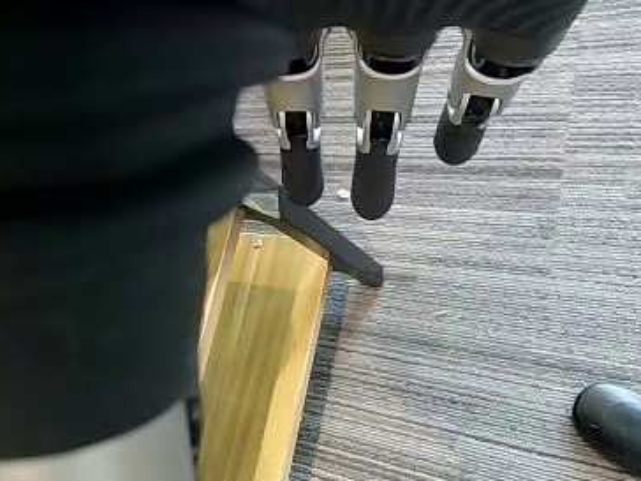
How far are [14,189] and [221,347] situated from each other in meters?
0.519

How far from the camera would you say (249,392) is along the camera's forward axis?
1.728 feet

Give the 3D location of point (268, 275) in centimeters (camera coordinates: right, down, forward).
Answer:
(-5.3, 3.6, 55.2)

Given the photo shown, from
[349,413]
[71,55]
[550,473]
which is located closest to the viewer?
[71,55]

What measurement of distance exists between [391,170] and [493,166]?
47.0 cm

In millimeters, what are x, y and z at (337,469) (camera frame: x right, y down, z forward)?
(19, 248, 588)

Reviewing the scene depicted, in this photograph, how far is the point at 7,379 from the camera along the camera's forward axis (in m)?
0.051

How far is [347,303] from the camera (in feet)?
2.078

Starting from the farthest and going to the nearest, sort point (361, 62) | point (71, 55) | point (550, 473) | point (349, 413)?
point (349, 413) → point (550, 473) → point (361, 62) → point (71, 55)

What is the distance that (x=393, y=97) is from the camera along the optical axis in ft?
0.431

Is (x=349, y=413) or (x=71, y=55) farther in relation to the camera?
(x=349, y=413)

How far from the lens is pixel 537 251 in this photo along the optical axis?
56.0 cm

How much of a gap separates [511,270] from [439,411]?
16.7 centimetres

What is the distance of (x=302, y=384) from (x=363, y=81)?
0.439 m

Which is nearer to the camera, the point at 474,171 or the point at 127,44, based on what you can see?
the point at 127,44

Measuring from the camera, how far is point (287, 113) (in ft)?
0.450

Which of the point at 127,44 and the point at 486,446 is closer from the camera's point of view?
the point at 127,44

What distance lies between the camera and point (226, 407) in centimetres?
52.8

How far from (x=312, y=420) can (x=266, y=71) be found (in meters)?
0.598

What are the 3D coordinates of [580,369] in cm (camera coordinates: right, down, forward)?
(25.4, 12.5, 51.8)

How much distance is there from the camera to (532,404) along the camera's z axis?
0.526 metres

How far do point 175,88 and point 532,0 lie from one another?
5.1cm

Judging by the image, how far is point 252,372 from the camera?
531mm
